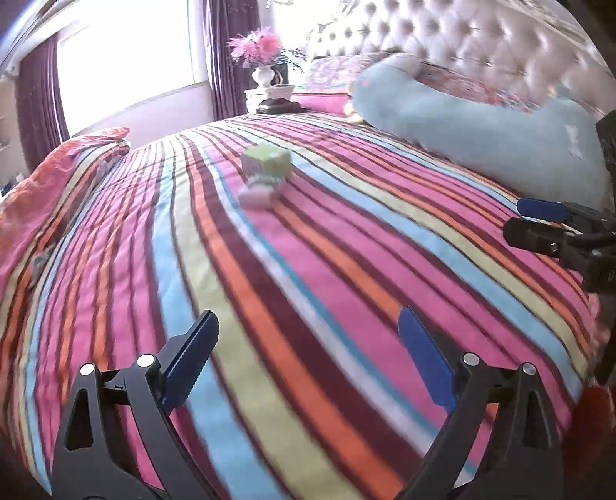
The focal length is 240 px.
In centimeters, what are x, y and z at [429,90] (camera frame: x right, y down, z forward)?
(37.3, -49.2, 53.4)

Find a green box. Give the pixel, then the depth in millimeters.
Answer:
[266,161], 353 millimeters

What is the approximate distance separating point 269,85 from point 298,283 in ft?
6.423

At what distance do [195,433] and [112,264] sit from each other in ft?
0.844

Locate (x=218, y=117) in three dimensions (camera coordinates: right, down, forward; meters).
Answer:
(-0.926, -1.388, 2.068)

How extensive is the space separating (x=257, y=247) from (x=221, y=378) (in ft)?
0.487

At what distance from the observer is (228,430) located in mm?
120

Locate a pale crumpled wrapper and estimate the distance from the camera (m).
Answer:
[258, 192], 0.318 m

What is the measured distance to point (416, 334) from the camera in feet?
0.298

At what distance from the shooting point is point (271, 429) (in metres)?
0.123

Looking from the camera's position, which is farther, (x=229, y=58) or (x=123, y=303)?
(x=229, y=58)

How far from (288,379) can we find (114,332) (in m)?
0.183

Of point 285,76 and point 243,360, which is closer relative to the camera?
point 243,360

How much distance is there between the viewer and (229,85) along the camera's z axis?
1.878 metres

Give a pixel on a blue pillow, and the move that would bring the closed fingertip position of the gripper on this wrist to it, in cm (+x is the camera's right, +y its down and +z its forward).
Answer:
(481, 127), offset (41.9, -33.2, 26.7)

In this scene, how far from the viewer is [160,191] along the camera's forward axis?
1.344 ft

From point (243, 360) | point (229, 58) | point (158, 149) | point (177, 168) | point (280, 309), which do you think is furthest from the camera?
point (229, 58)

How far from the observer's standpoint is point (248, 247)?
0.262m

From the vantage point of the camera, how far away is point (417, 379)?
0.142 metres

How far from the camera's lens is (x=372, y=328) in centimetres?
17.9
